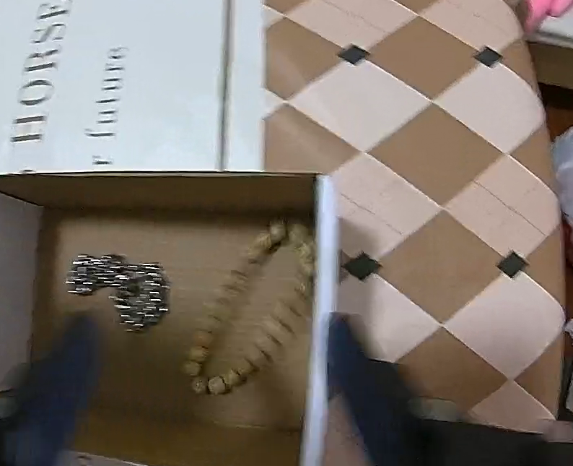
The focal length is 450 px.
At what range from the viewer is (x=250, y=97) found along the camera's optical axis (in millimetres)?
247

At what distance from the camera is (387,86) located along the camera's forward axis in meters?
0.24

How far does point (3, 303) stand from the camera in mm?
210

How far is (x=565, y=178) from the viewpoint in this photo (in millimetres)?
568

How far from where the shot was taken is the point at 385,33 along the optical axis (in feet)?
0.80

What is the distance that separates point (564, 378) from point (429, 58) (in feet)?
1.98

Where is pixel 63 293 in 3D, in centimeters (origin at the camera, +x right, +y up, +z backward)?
(-13.0, -3.8, -23.8)

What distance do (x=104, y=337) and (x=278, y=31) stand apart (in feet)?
0.68

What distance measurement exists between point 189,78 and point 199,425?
7.85 inches

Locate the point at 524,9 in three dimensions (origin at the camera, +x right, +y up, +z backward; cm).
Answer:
(24.8, 21.2, -35.8)

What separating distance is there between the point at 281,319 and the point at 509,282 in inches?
4.90

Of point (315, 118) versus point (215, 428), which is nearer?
point (215, 428)

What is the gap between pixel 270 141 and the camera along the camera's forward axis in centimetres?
24.2

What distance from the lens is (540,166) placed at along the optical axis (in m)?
0.23

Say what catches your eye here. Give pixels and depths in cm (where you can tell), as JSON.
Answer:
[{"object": "wooden bead bracelet", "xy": [250, 316]}, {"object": "open cardboard box", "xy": [319, 294], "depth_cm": 15.7}, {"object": "silver chain", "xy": [124, 279]}, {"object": "table", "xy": [416, 121], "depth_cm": 23.6}]

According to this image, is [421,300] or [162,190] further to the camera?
[421,300]

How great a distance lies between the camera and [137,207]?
0.23 meters

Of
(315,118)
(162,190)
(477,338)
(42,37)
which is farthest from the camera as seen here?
(42,37)
